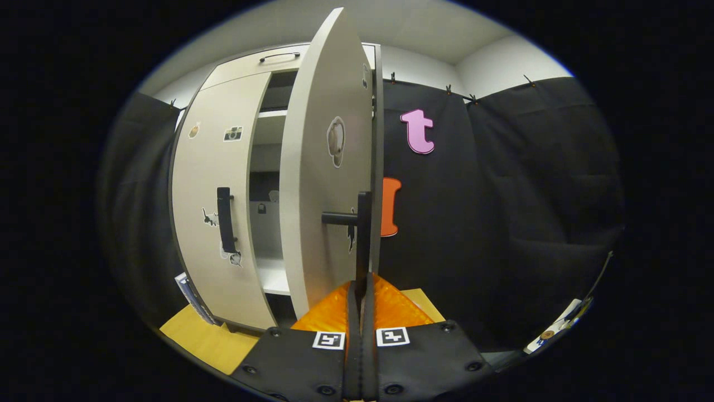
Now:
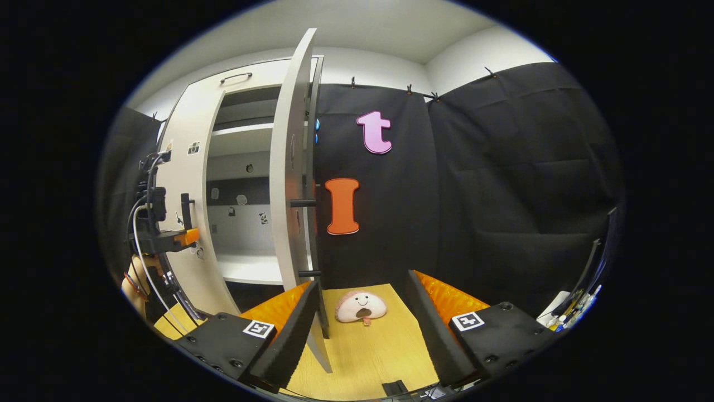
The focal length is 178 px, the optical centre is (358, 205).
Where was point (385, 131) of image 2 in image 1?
[428, 131]
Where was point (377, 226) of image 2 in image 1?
[417, 230]
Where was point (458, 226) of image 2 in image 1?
[493, 232]
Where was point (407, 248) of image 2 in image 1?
[443, 253]
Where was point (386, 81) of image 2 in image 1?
[424, 79]
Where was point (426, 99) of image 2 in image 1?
[465, 101]
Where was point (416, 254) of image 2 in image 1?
[451, 259]
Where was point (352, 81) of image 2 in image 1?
[392, 77]
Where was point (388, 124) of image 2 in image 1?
[431, 123]
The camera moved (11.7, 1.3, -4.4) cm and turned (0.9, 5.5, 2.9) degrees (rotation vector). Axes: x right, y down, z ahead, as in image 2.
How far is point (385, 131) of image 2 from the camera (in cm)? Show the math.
Match in image 1: (428, 131)
Lens distortion: too large to triangulate
Depth ≈ 88.8 cm
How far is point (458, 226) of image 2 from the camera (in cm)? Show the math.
Match in image 1: (493, 232)
Lens distortion: too large to triangulate
Depth ≈ 86.7 cm
